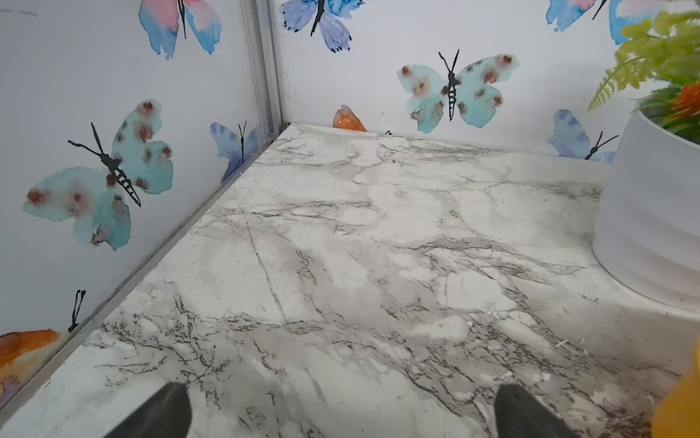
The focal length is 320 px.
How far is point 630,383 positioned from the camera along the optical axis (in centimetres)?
21.0

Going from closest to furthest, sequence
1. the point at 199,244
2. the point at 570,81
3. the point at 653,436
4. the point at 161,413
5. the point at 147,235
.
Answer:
the point at 161,413 < the point at 653,436 < the point at 199,244 < the point at 147,235 < the point at 570,81

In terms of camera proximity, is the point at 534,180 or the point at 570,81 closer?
the point at 534,180

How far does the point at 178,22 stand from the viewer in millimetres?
333

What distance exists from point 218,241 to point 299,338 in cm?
13.0

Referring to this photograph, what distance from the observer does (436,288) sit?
263 mm

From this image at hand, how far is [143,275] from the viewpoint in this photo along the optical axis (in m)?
0.268

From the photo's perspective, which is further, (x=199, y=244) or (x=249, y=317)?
(x=199, y=244)

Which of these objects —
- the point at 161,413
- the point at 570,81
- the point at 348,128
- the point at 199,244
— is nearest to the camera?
the point at 161,413

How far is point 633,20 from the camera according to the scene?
366mm

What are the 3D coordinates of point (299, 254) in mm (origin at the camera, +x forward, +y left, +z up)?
(290, 46, -31)

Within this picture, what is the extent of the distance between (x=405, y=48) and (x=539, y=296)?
0.346 meters

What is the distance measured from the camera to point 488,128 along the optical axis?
0.474 metres

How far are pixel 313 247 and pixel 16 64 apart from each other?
25.0 cm

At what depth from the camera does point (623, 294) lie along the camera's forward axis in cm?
26.3

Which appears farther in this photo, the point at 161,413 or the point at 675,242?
the point at 675,242

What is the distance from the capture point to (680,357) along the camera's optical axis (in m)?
0.224

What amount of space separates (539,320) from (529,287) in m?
0.029

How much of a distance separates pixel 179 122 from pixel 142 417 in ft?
1.159

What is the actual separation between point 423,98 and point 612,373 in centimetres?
37.6

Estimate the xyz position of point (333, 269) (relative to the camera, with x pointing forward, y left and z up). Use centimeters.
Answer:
(27.8, 1.4, -4.1)

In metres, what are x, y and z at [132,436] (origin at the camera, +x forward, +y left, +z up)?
(0.070, 0.049, -0.046)

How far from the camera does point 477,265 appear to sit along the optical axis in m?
0.282
